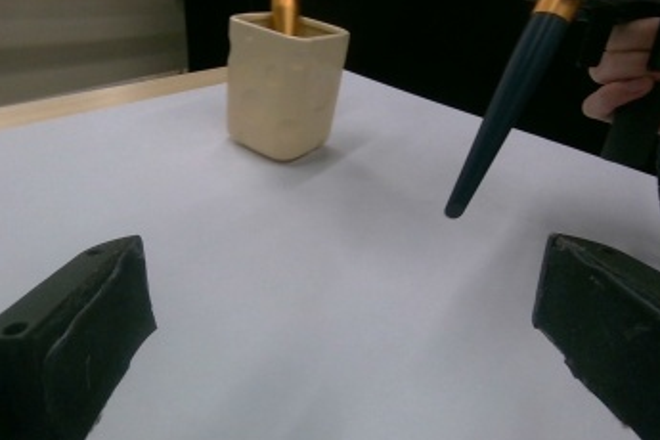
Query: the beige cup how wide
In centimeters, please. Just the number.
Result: 9.8
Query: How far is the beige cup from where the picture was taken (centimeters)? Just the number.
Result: 32.2
